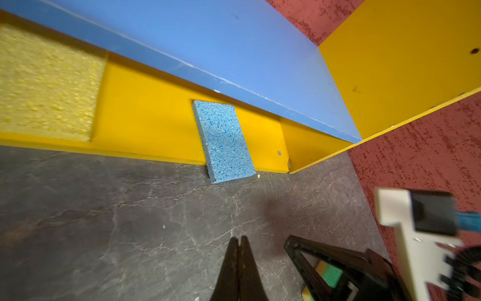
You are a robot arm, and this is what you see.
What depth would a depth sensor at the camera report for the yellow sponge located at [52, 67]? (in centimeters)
16.4
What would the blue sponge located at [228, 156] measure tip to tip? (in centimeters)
12.0
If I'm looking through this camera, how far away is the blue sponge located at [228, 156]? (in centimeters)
25.0
